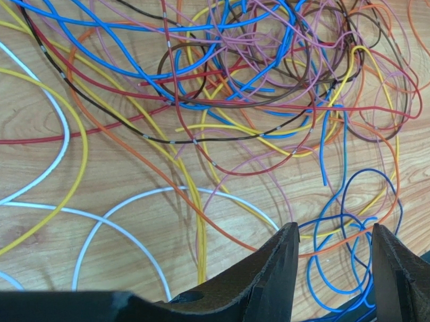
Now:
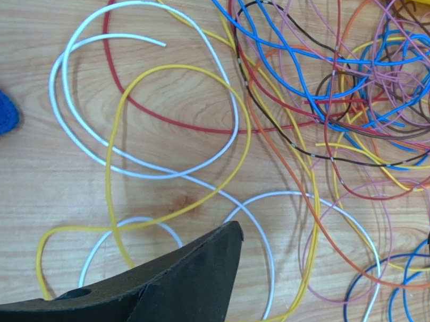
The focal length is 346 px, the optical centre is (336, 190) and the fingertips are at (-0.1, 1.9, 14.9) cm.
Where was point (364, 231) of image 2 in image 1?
[260, 210]
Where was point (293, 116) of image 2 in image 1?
[140, 104]
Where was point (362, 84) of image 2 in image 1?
[212, 53]
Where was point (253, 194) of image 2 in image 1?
[115, 203]
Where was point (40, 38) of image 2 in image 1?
out of view
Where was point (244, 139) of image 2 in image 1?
[81, 143]
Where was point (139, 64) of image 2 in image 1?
out of view
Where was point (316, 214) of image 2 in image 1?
[197, 206]
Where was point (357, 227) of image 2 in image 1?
[251, 208]
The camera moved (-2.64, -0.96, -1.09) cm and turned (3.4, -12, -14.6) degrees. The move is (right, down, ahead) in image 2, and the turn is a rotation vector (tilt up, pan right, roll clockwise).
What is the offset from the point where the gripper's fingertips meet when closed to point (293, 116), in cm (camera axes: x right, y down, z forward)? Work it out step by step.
Match in image 1: (140, 104)
Lens distortion: small
Corrected for the turn = (140, 104) rotated by (-3.4, 12, 14.6) degrees = (250, 98)
Parallax in x = 250 - 293 = -43 px
Pixels from centre = 250 - 336 = -86 px
Depth = (focal length × move right - pixels from centre × move ahead) / parallax = (346 × (-2.64) - (-86) × (-1.09)) / (-43) = (-913.44 - 93.74) / (-43) = -1007.18 / (-43) = 23.4 cm
Right of the camera = (x - centre x) × depth / focal length = (293 - 336) × 23.4 / 346 = -2.9 cm
Down from the camera = (y - centre y) × depth / focal length = (116 - 190) × 23.4 / 346 = -5.0 cm
From the fingertips = (right, down, depth) - fingertips = (-2.9, -5.0, 23.4) - (-0.1, 1.9, 14.9) = (-2.8, -6.9, 8.5) cm
Between the fingers? no
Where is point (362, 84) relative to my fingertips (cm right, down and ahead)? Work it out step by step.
Match in image 1: (212, 53)
Lens distortion: small
Corrected for the turn = (212, 53) rotated by (-3.4, 12, 14.6) degrees = (323, 65)
Parallax in x = 323 - 362 = -39 px
Pixels from centre = 323 - 336 = -13 px
Depth = (focal length × move right - pixels from centre × move ahead) / parallax = (346 × (-2.64) - (-13) × (-1.09)) / (-39) = (-913.44 - 14.17) / (-39) = -927.61 / (-39) = 23.8 cm
Right of the camera = (x - centre x) × depth / focal length = (362 - 336) × 23.8 / 346 = 1.8 cm
Down from the camera = (y - centre y) × depth / focal length = (84 - 190) × 23.8 / 346 = -7.3 cm
From the fingertips = (right, down, depth) - fingertips = (1.8, -7.3, 23.8) - (-0.1, 1.9, 14.9) = (1.9, -9.2, 8.9) cm
Between the fingers? no
